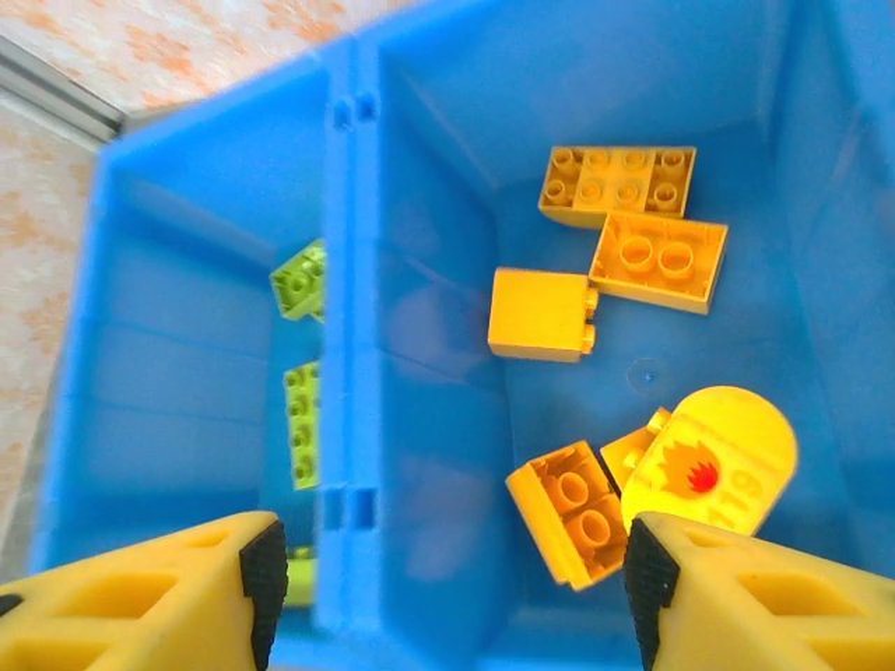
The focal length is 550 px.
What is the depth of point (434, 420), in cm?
19.0
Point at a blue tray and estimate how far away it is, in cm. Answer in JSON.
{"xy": [399, 143], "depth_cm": 19.7}
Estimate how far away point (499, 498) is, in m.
0.23
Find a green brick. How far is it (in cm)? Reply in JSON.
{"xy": [297, 283], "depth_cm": 32.1}
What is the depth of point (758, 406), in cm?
17.4
